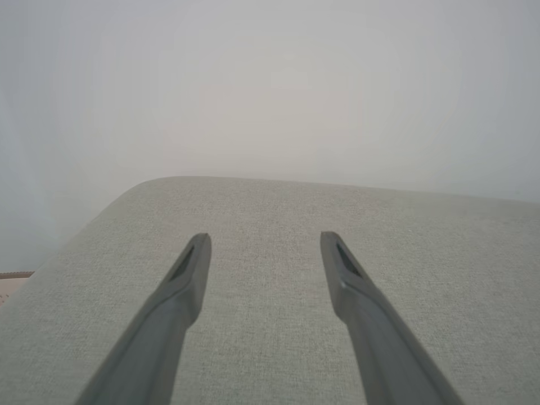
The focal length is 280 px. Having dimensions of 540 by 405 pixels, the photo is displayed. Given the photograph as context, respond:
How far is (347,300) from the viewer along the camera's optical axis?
0.079 m

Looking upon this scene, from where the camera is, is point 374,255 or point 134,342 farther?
point 374,255

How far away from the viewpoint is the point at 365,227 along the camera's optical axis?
1.207 ft

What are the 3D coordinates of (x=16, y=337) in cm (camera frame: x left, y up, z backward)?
(22.2, -11.8, -23.2)

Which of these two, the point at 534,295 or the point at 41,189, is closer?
the point at 534,295

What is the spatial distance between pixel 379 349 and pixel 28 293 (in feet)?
1.144

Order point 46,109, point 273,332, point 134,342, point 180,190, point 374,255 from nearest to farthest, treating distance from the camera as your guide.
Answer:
1. point 134,342
2. point 273,332
3. point 374,255
4. point 180,190
5. point 46,109

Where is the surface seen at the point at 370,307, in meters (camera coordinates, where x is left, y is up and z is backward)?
(-0.026, -0.028, -0.073)

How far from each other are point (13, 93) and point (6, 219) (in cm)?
30.6

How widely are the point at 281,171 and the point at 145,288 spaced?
44.5cm

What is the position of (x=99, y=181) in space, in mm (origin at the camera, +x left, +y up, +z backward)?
(435, 52, -696)

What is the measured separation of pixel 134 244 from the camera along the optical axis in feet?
1.112

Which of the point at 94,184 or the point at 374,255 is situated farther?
the point at 94,184

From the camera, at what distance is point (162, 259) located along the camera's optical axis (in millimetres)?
315

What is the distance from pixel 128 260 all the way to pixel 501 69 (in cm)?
76.1

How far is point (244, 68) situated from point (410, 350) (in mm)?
579

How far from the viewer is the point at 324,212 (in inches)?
15.76

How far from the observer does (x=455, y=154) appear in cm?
64.1

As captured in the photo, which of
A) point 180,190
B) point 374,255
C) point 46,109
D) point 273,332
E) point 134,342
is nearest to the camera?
point 134,342

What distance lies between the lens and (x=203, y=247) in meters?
0.095

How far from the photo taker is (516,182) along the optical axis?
674 mm

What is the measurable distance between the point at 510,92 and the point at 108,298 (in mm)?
809

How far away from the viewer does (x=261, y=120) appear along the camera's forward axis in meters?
0.603
